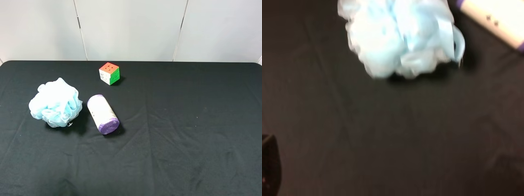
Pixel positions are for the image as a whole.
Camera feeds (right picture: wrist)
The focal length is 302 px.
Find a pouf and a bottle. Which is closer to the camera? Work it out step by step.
Pouf: pixel (400, 31), depth: about 36.4 cm
Bottle: pixel (503, 8), depth: about 40.1 cm
Depths: 36.4 < 40.1
Closer to the camera: pouf
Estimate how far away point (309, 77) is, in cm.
45.2
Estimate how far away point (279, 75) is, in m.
0.455
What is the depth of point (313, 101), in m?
0.444
